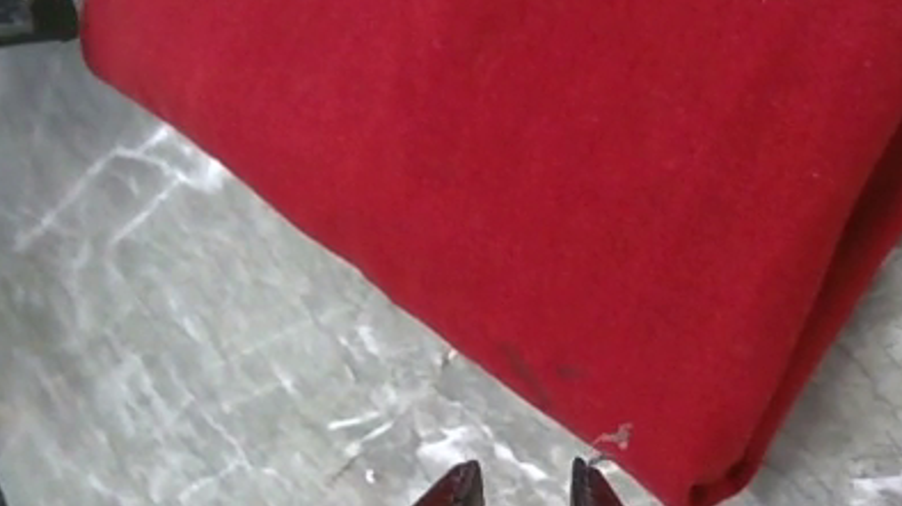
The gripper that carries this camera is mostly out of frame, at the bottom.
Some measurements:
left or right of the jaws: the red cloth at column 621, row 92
Should be right.
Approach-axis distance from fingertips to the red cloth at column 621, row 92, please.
Around 7.6 cm to go.
